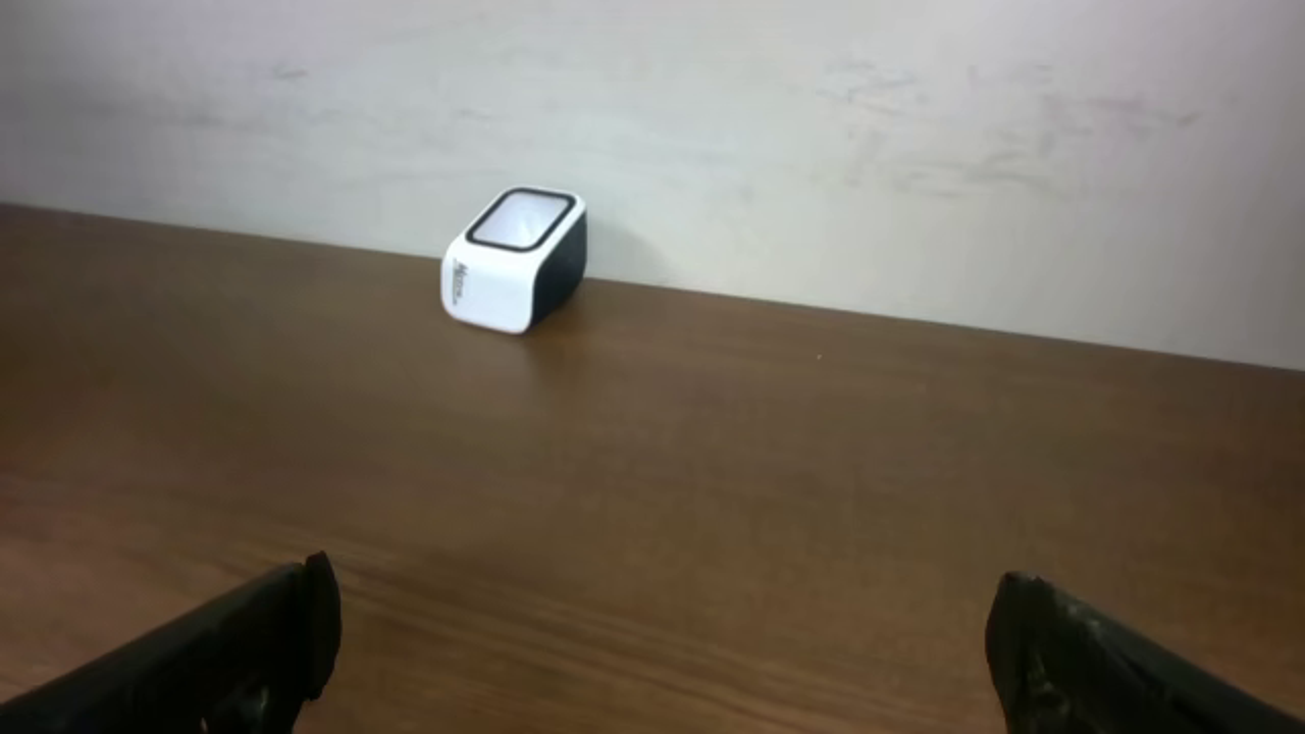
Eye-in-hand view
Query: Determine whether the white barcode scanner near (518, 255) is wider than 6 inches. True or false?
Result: false
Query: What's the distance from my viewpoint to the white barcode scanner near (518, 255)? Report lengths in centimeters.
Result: about 52.7 centimeters
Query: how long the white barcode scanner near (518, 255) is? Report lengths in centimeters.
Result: about 14.5 centimeters
